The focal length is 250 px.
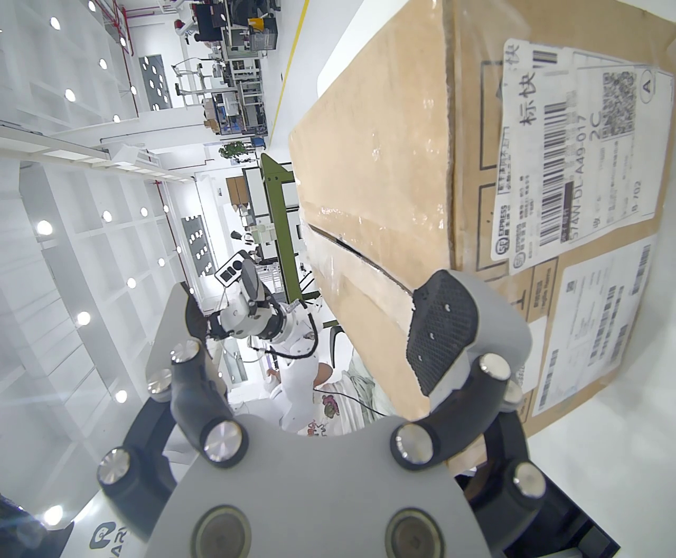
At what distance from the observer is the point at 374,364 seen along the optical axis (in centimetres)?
23.0

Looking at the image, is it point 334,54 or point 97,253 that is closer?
point 334,54

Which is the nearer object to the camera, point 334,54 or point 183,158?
point 334,54

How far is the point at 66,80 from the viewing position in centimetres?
380.4

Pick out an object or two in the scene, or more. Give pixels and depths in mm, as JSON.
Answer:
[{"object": "labelled side wall", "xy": [582, 210], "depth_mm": 99}, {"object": "box", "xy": [369, 149], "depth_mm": 128}]

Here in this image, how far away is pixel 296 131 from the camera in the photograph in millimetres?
265

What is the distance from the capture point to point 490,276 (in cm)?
9.7

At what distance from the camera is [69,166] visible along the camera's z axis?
4.121 meters

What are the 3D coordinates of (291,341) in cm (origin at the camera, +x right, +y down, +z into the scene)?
(-6.6, 12.6, 43.8)

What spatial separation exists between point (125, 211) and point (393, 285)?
275.25 inches

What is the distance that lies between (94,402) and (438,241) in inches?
232.02

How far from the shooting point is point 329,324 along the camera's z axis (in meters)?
1.086

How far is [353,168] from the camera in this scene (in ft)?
0.506

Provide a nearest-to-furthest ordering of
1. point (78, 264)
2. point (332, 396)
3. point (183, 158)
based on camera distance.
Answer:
point (332, 396) → point (78, 264) → point (183, 158)

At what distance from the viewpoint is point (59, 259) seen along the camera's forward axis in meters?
3.884

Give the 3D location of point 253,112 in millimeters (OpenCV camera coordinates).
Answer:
(-1697, -3495, 5511)

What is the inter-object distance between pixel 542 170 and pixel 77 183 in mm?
6396

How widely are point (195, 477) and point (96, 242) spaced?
6.125 meters
